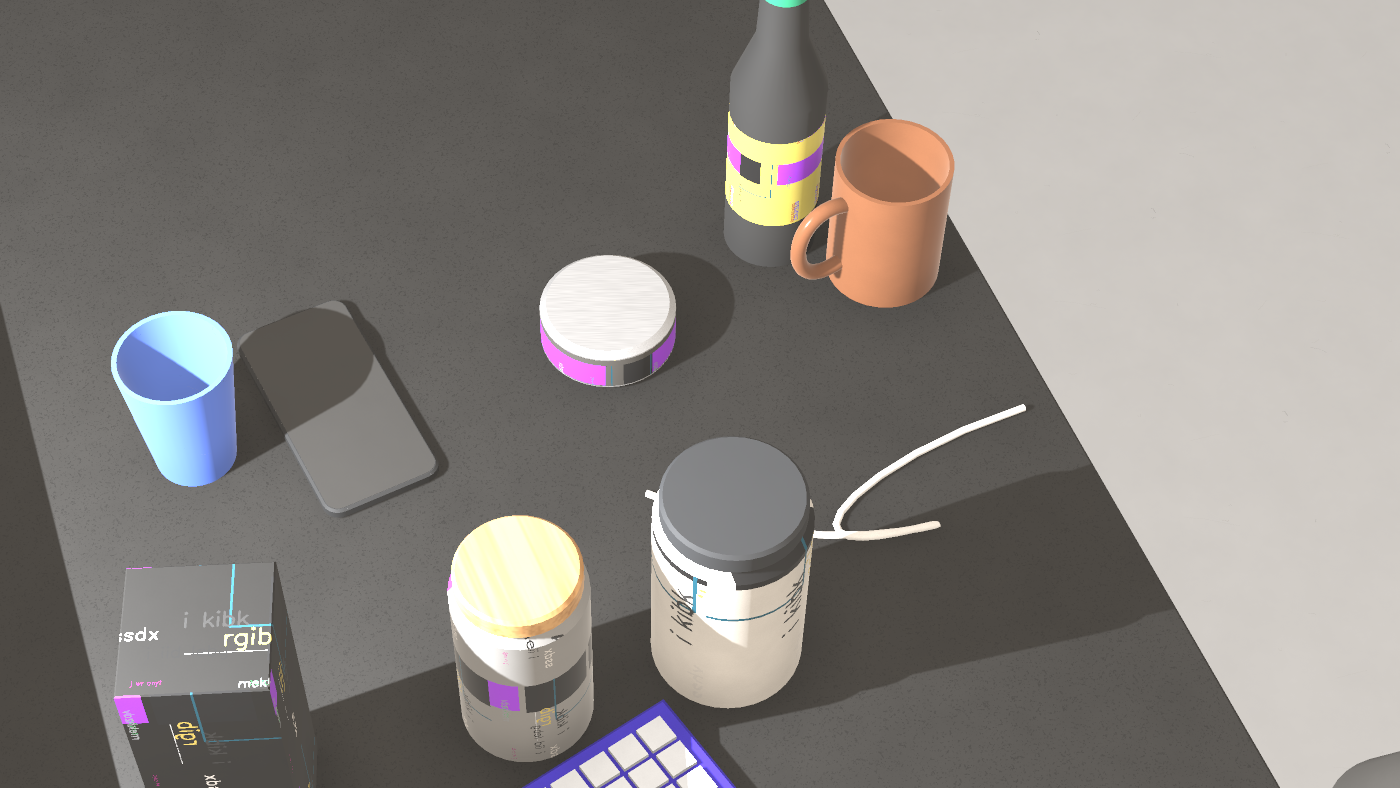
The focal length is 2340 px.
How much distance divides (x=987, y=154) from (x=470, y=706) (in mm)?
1496

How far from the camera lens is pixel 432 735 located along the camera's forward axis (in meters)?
1.30

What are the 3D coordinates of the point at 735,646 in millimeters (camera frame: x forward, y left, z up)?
(1259, -19, -136)

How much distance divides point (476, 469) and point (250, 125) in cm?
33.1

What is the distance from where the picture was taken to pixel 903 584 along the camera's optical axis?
4.498 ft

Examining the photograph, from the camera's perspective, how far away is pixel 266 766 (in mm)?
1162

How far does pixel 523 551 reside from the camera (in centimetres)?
120.7

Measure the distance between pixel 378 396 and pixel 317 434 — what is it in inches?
1.79

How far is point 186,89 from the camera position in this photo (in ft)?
5.26

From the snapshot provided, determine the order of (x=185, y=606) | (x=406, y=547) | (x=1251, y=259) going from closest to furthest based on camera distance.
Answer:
(x=185, y=606)
(x=406, y=547)
(x=1251, y=259)

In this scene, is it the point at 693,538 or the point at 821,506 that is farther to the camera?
the point at 821,506

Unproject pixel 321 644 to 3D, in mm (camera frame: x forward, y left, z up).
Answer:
(1338, 217, -143)

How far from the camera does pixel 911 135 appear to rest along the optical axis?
4.824 ft

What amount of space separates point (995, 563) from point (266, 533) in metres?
0.43

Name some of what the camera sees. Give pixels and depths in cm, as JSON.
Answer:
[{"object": "cup", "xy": [176, 372], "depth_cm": 139.4}]

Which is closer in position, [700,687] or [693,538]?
[693,538]

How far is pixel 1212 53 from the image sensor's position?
273.1cm

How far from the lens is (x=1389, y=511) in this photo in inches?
92.08
